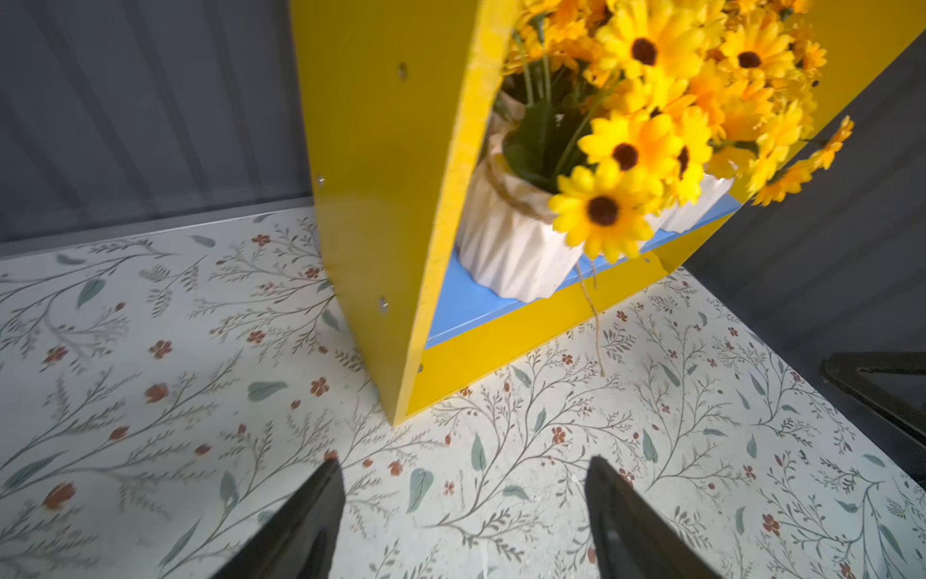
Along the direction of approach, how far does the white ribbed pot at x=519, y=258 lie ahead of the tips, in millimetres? 134 mm.
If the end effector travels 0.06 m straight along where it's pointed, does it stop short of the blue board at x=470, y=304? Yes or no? Yes.
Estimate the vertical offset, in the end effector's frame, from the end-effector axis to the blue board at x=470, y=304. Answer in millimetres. Down: 21 mm.
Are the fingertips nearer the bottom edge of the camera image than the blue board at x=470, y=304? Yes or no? Yes.
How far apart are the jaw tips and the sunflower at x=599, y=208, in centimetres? 10 cm.
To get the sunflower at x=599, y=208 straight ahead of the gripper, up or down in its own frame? Up.
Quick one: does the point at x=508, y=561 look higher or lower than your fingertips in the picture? Lower.
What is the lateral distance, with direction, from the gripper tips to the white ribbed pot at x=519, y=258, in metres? Right: 0.04 m.
